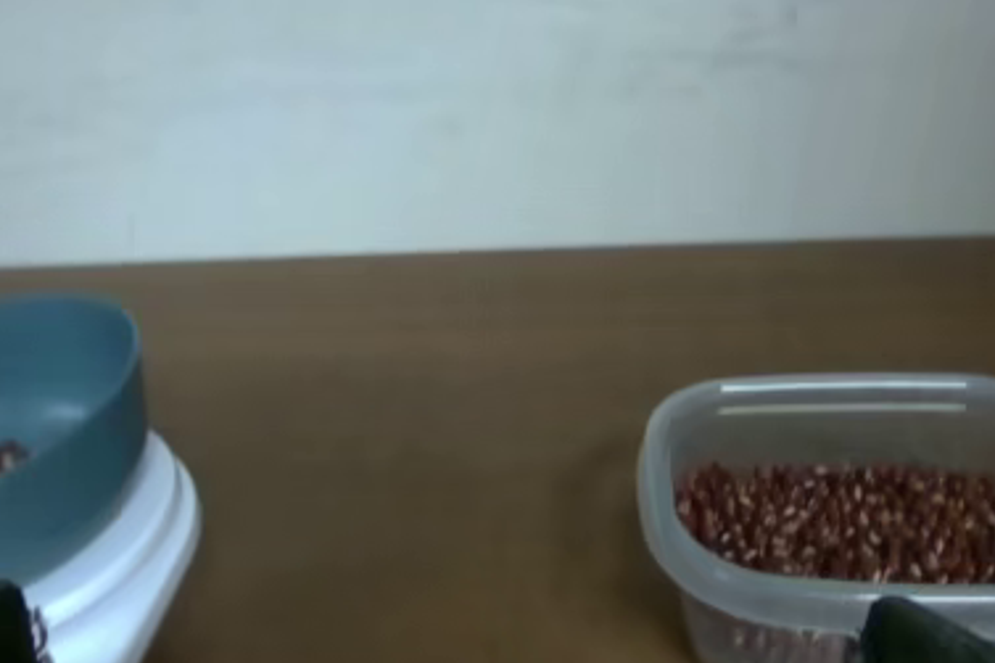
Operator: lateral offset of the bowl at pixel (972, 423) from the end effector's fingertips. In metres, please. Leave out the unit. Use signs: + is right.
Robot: 0.202
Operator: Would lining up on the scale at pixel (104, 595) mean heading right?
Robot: No.
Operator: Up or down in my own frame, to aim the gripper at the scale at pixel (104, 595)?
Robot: down
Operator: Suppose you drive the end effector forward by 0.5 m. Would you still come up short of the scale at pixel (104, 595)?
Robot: No.
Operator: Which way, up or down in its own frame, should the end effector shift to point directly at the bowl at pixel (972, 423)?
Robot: down
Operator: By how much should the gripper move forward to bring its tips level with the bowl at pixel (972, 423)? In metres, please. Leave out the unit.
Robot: 0.215
